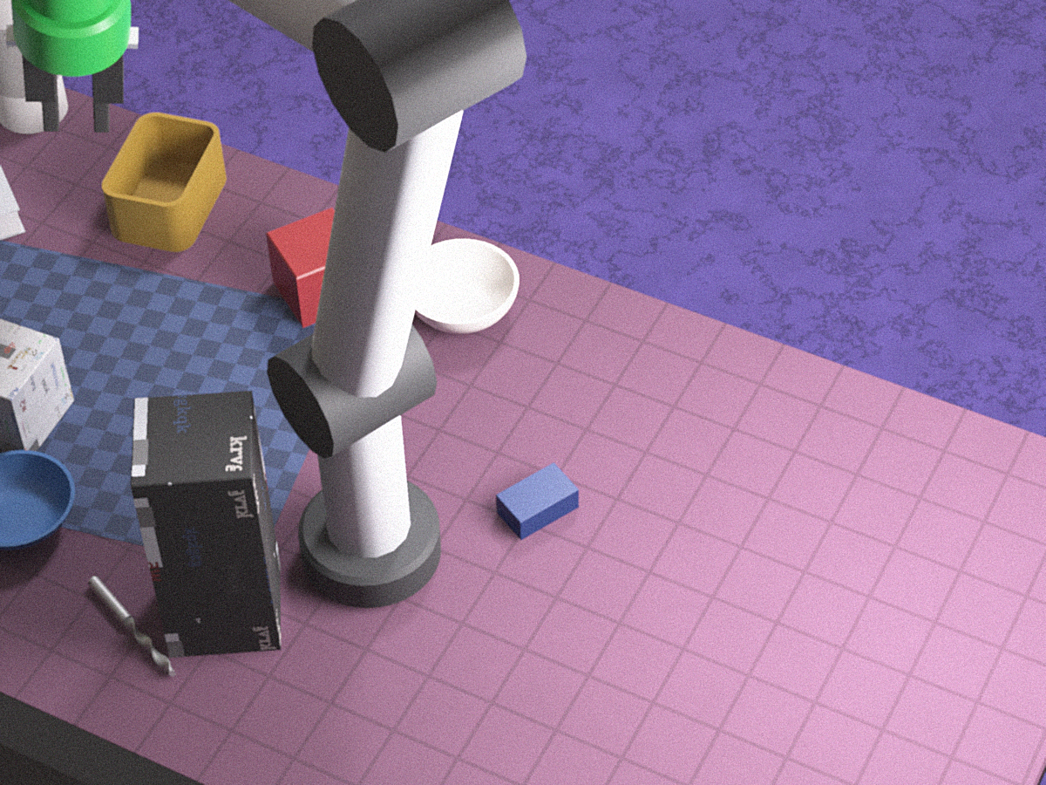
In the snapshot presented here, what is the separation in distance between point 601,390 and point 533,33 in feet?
5.56

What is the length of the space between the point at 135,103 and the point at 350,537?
1.82 m

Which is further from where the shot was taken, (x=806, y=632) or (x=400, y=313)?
(x=806, y=632)

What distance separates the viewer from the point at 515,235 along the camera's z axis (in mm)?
3193

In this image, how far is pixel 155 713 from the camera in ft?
5.45

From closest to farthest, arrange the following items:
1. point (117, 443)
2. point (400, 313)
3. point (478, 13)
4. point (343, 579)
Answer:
point (478, 13) < point (400, 313) < point (343, 579) < point (117, 443)

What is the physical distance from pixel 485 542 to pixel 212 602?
217 millimetres

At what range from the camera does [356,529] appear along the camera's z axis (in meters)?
1.68

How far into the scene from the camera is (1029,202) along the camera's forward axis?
3.21 metres

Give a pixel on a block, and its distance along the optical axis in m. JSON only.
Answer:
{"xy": [537, 501], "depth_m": 1.746}

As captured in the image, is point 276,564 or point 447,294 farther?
point 447,294

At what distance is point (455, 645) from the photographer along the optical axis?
1692 mm

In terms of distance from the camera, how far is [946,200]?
3.22m

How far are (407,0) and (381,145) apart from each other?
0.08 metres

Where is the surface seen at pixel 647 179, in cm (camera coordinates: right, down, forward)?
(16.8, -28.8, 325.8)

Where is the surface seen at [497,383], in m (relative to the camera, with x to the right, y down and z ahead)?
(-0.020, -0.007, 1.850)

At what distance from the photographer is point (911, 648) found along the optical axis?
168.3 centimetres

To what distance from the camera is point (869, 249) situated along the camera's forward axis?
316.4cm
